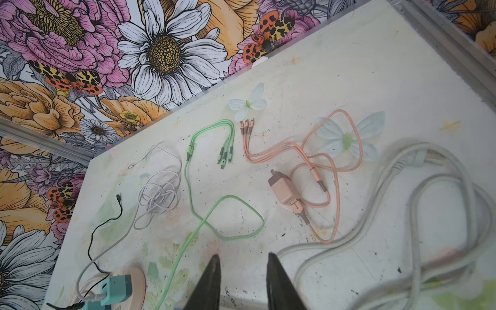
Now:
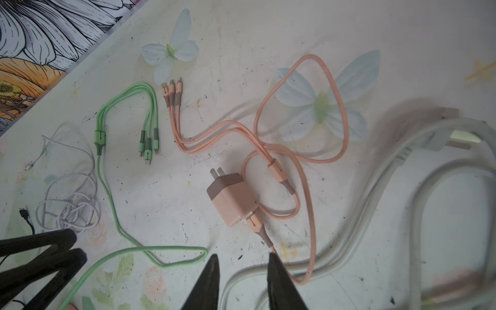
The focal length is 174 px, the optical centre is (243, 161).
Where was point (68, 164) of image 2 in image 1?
[161, 166]
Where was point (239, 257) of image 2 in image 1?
[283, 235]
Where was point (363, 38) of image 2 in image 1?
[373, 104]
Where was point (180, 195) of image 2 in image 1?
[242, 190]
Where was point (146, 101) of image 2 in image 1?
[226, 130]
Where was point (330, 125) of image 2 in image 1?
[352, 151]
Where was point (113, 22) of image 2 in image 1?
[210, 86]
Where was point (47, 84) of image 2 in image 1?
[155, 117]
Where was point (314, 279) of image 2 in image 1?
[338, 251]
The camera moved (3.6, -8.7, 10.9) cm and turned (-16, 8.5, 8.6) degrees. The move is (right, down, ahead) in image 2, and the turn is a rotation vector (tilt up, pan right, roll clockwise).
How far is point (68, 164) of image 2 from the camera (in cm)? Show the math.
Same point in image 1: (161, 166)
Lens distortion: small
Without the rotation = (161, 166) rotated by (16, -8.5, -8.6) degrees = (122, 131)
Disparity in x = 122 - 68 = 54 px
Pixels from centre = 122 - 243 = -121 px
Depth = (focal length · move right - pixels from centre · move ahead) / disparity = (174 · 3.6 - (-121) · 10.9) / 54 = (626.4 - (-1318.9)) / 54 = 1945.3 / 54 = 36.0 cm
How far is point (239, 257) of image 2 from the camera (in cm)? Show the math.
Same point in image 1: (283, 235)
Lens distortion: small, but non-square pixels can throw off triangulation
Estimated depth ≈ 21.1 cm
